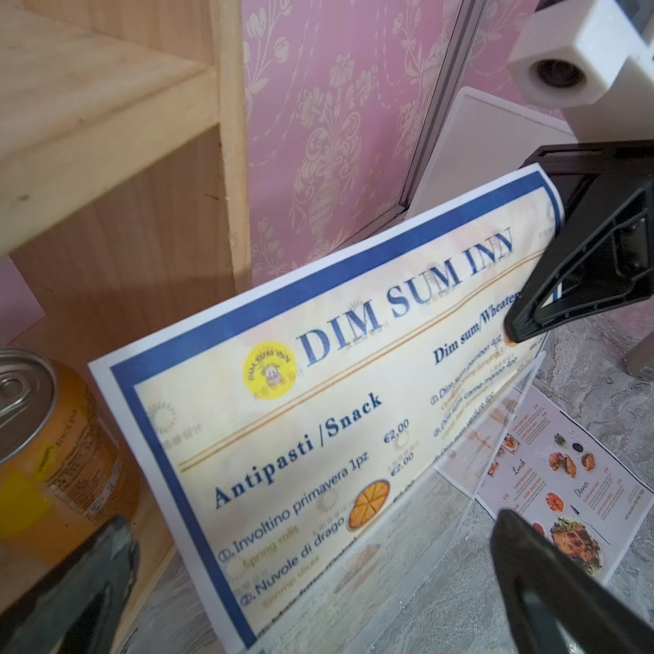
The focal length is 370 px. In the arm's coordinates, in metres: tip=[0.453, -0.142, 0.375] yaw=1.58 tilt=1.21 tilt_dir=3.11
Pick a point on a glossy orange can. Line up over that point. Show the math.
Glossy orange can: pixel (7, 459)
Spot straight below the gripper: (301, 570)
Offset right in the picture ~ -0.106 m
Offset up in the picture ~ 0.027 m
Picture right, in the arm's axes = (cos(yaw), sin(yaw)) = (cos(1.58), sin(1.58)) = (-0.009, 1.000)
Picture up, in the arm's axes = (-sin(yaw), cos(yaw)) = (-1.000, -0.009)
Move = offset right * picture right + offset up * picture up = -0.106 * (-0.009, 1.000) + 0.027 * (-1.000, -0.009) = (-0.026, -0.106) m
Target = tip + move = (0.453, -0.142) + (-0.026, -0.106) = (0.427, -0.248) m
Distance to move = sqrt((-0.026)**2 + (-0.106)**2) = 0.109 m
Already lined up (within 0.02 m)? 0.109 >= 0.02, so no
